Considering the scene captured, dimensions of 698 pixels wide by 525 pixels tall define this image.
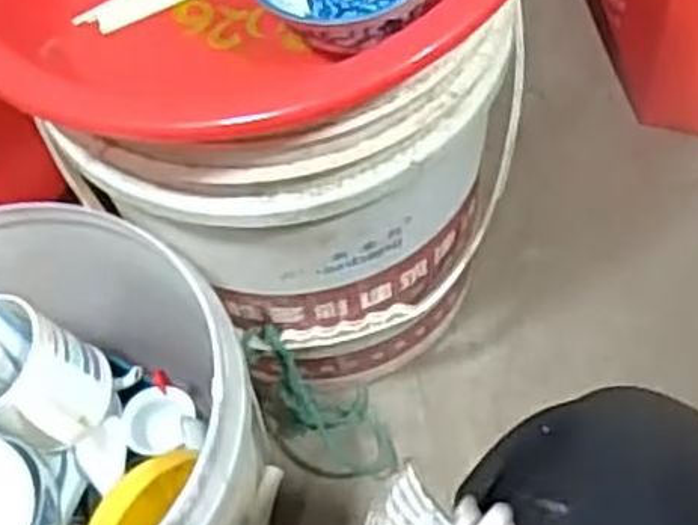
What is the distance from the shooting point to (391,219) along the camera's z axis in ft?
2.04

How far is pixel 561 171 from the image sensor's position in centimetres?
91.2

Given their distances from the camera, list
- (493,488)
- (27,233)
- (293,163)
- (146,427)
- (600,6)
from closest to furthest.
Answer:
(493,488)
(293,163)
(27,233)
(146,427)
(600,6)

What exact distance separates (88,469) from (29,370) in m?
0.10

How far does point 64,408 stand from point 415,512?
429 mm

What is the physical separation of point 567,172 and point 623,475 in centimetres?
61.0

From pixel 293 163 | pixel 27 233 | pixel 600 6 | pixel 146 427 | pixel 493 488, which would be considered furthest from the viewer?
pixel 600 6

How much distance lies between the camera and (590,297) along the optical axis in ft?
2.82

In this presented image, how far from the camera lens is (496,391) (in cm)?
82.2

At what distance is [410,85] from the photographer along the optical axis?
0.51 metres

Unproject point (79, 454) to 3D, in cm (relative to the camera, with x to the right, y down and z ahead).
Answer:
(-18.6, 13.3, 70.8)

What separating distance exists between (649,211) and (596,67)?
6.53 inches

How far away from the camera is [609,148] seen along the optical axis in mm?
927

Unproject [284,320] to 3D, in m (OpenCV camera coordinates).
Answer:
(-0.044, 0.040, 0.692)

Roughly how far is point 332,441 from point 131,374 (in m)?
0.17

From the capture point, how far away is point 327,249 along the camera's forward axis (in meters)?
0.61

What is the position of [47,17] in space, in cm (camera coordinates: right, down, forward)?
(-18.0, -14.6, 60.1)

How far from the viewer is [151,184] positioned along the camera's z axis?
1.859 feet

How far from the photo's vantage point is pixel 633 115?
0.94 m

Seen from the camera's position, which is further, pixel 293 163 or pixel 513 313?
pixel 513 313

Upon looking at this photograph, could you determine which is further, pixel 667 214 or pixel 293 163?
pixel 667 214

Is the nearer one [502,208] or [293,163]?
[293,163]

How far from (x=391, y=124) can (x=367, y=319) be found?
201mm
